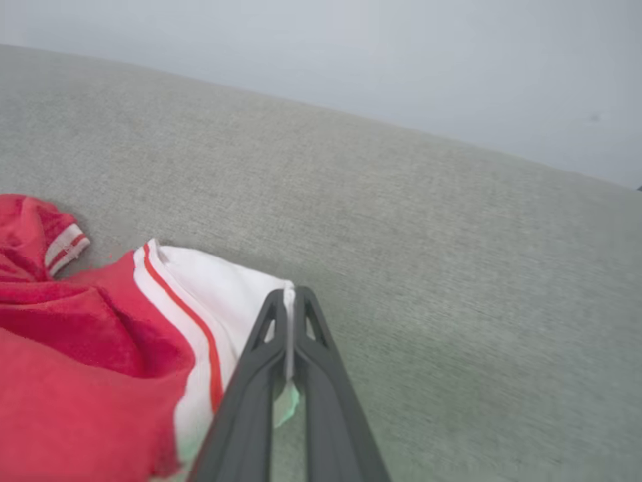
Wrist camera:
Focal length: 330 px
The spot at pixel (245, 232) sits 219 mm from the camera.
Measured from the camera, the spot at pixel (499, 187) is 259 mm away.
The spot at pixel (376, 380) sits 181 mm from the camera.
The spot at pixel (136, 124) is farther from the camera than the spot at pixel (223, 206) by 41 mm.
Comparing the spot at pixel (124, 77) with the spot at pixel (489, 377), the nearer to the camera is the spot at pixel (489, 377).
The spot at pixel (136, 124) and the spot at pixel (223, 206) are 126 mm apart.
